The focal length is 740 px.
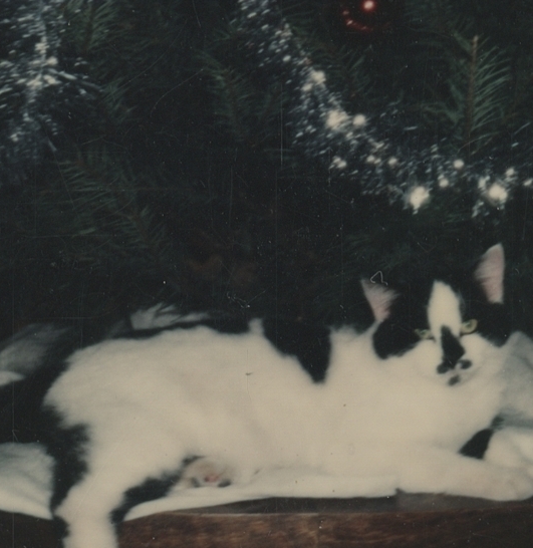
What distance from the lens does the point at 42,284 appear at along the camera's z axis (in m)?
0.95

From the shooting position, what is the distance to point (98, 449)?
0.90m

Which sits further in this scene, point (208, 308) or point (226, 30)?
point (208, 308)

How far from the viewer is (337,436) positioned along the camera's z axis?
37.7 inches

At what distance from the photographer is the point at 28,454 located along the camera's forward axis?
953 mm

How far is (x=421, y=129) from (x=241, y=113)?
0.21 metres

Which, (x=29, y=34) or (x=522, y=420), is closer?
(x=29, y=34)

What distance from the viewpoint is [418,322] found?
37.3 inches

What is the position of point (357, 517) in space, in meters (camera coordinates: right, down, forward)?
(0.11, 0.29, 0.88)

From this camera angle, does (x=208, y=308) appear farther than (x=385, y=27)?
Yes

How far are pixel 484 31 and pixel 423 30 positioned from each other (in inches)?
2.7

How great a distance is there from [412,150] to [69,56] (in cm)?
40

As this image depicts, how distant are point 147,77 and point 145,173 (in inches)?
4.3

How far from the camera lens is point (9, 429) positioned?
98cm

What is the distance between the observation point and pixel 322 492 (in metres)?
0.91

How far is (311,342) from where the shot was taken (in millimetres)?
979

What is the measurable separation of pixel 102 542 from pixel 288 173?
1.59ft

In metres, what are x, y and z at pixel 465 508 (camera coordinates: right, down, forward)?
(0.24, 0.28, 0.88)

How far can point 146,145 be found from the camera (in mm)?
882

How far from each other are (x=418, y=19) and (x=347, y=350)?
43 centimetres

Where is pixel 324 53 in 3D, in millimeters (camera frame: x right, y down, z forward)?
(66, -251, 836)
